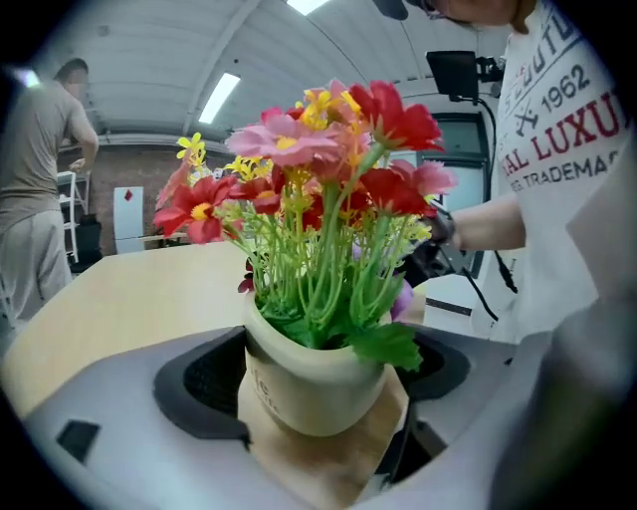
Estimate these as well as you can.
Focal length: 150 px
[request] What distance separates point column 410, row 160 from the camera?
A. 2.56 m
B. 1.83 m
[reply] B.
